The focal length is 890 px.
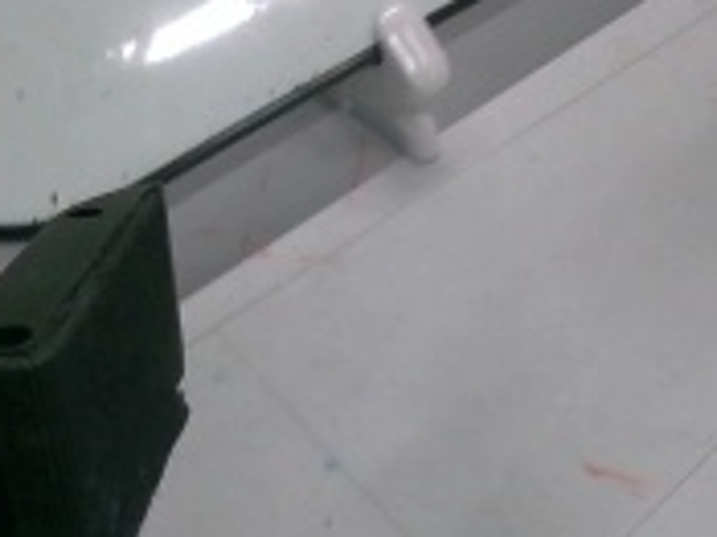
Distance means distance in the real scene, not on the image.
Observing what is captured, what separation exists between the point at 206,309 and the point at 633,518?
103 mm

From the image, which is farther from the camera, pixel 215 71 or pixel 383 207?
pixel 383 207

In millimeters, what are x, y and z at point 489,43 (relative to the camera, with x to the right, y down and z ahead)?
(39, -66, 266)

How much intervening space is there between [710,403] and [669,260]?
0.041 m

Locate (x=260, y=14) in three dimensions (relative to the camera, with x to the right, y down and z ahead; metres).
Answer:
(-0.021, -0.055, 0.201)

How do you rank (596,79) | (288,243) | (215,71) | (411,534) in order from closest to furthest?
(411,534) → (215,71) → (288,243) → (596,79)

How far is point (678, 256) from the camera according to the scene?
216 millimetres

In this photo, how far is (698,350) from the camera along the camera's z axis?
198 millimetres

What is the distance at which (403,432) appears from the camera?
0.185 meters

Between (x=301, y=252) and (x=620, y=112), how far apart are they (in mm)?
101

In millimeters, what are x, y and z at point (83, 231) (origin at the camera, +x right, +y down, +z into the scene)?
(-29, -4, 97)

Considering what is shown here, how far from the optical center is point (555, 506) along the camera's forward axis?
0.174 meters

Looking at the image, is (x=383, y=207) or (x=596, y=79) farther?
(x=596, y=79)

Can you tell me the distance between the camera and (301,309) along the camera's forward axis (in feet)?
0.671

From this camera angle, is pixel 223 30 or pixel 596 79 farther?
pixel 596 79

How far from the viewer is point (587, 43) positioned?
267 millimetres

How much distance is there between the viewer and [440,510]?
0.571 ft

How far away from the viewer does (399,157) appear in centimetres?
23.5

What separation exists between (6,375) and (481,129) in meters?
0.186

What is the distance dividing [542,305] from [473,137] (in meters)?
0.057

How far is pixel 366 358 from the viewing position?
0.644ft

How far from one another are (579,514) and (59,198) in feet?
0.394

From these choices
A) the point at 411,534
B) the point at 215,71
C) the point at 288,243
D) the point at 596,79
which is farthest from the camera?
the point at 596,79
